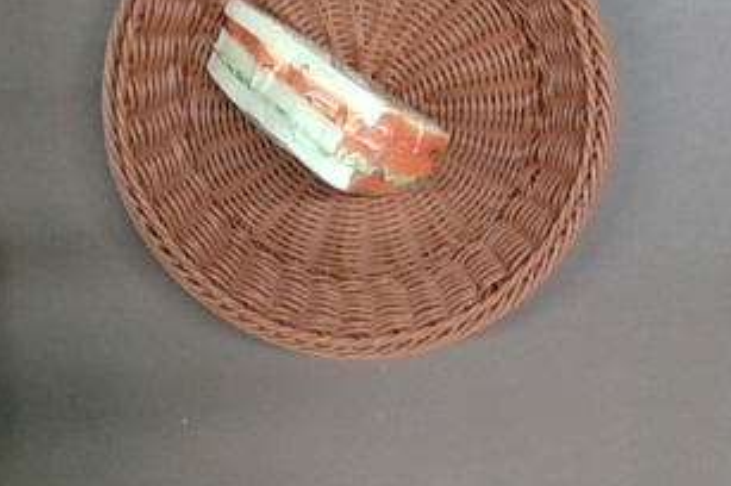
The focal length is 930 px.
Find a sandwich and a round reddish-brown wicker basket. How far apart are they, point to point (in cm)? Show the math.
Sandwich: at (325, 96), depth ~ 53.2 cm
Round reddish-brown wicker basket: at (184, 246), depth ~ 55.9 cm
Difference in the image plane ~ 12.3 cm
Depth difference = 55.9 - 53.2 = 2.7 cm
Straight-line distance = sqrt(difference in the image plane**2 + depth difference**2) = sqrt(12.3**2 + 2.7**2) = 12.6 cm
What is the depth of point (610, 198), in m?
0.597
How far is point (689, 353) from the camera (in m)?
0.619
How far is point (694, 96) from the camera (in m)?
0.585
